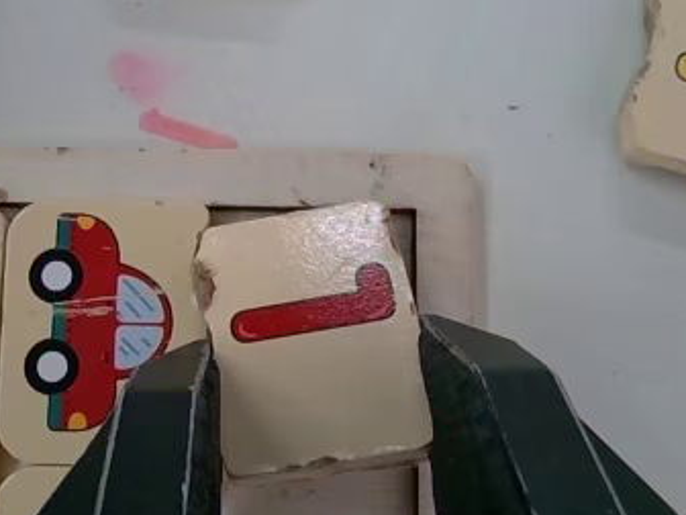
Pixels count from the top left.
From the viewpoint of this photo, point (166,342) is 103 millimetres away.
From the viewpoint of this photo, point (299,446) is 94 millimetres away.
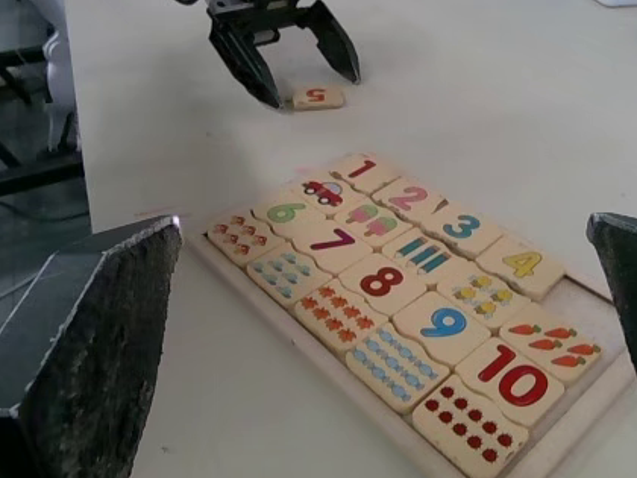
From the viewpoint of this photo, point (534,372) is 234 millimetres away.
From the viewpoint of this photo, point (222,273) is 293 millimetres away.
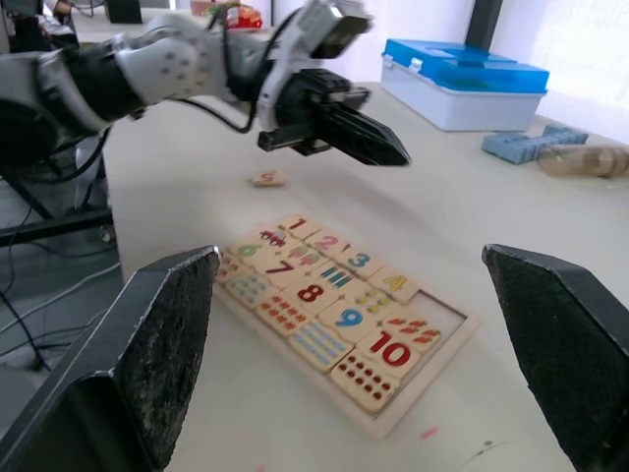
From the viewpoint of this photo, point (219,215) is 381 millimetres away.
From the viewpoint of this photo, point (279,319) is 268 millimetres away.
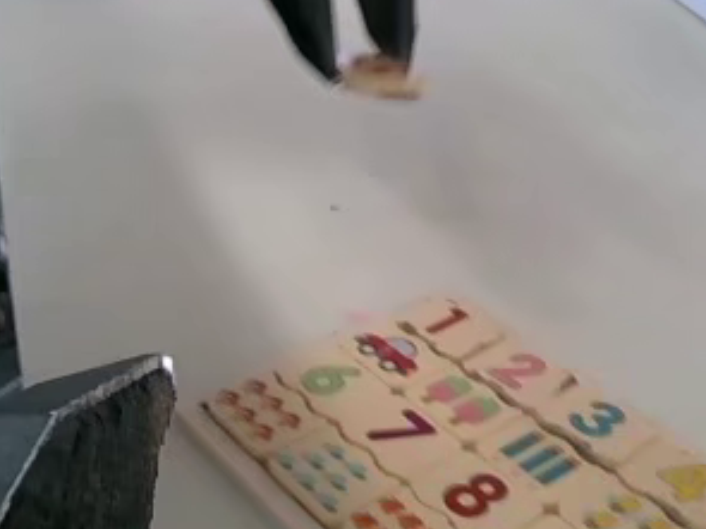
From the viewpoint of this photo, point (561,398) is 322 millimetres away.
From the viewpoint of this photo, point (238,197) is 460 millimetres away.
